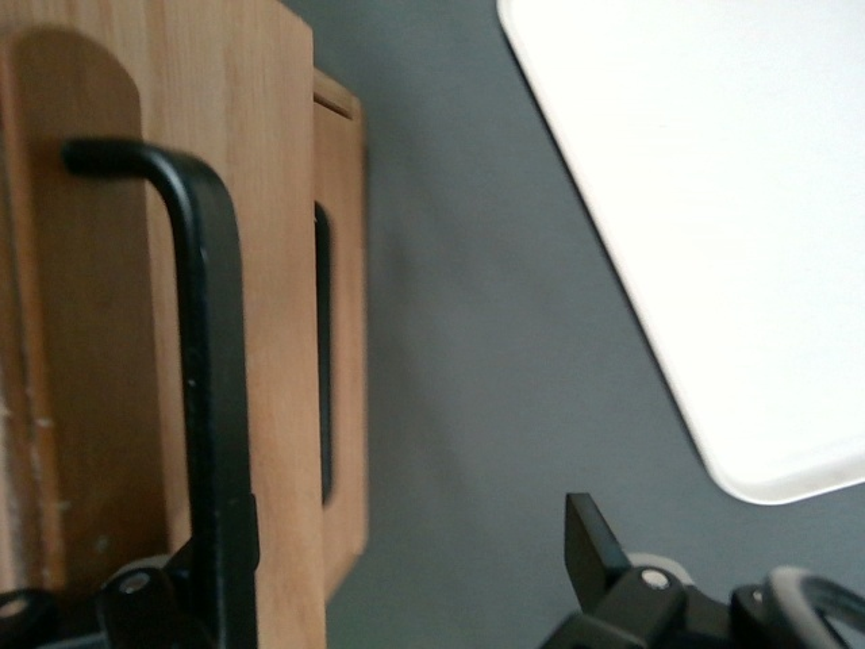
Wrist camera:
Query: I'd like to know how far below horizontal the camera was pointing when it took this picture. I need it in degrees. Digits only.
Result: 72
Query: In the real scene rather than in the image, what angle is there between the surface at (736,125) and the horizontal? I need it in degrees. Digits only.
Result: 1
